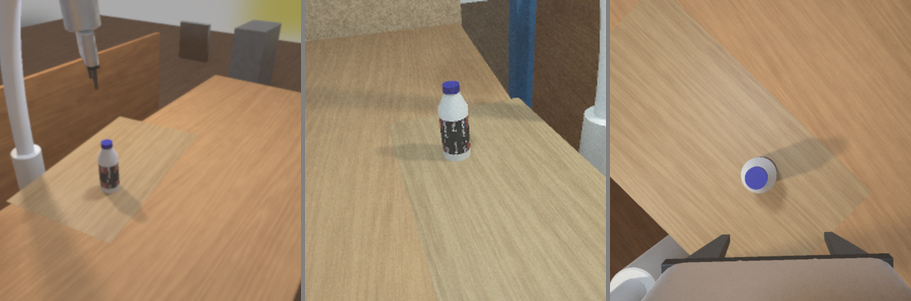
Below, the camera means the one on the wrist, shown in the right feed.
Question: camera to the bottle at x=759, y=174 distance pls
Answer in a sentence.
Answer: The camera is 342 millimeters from the bottle at x=759, y=174.

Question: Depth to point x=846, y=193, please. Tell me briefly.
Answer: About 473 millimeters.

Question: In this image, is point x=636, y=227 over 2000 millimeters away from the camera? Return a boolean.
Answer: false

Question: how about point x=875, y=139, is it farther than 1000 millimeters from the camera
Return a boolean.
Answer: false

